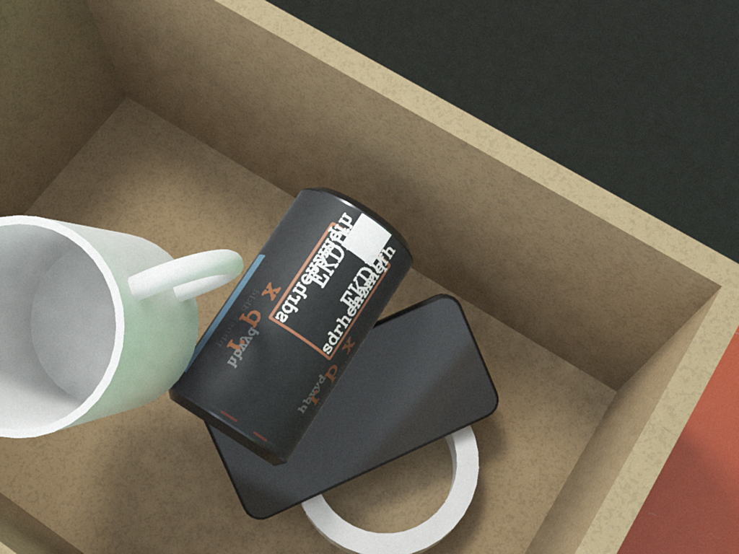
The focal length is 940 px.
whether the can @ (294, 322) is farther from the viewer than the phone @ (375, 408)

nope

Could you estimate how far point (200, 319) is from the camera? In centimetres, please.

54.7 cm

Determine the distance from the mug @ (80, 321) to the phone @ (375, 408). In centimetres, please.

15.3 cm

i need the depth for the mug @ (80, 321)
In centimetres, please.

42.7 cm

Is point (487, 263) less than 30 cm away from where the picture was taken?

nope

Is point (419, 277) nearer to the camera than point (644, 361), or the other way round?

point (644, 361)

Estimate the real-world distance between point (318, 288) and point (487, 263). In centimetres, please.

11.0 cm

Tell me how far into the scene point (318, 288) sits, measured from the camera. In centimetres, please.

42.2 cm

